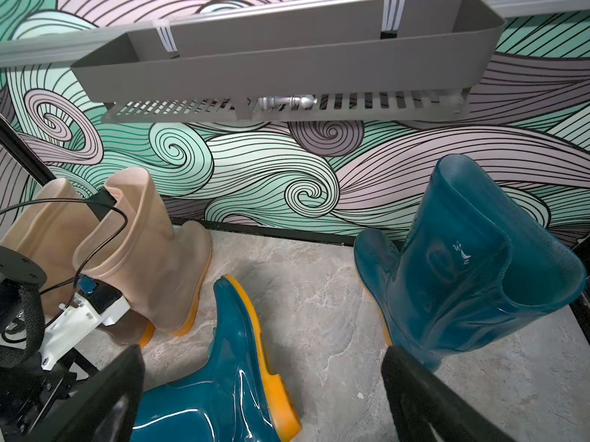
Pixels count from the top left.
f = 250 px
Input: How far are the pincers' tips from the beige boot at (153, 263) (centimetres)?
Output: 29.3
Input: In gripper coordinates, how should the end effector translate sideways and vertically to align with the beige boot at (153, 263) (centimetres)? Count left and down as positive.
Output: (15.0, 11.9)
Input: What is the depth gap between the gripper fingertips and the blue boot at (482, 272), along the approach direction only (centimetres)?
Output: 10.6
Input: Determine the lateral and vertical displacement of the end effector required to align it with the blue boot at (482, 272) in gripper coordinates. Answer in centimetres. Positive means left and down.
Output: (-18.5, 4.2)
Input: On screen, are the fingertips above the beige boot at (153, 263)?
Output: no
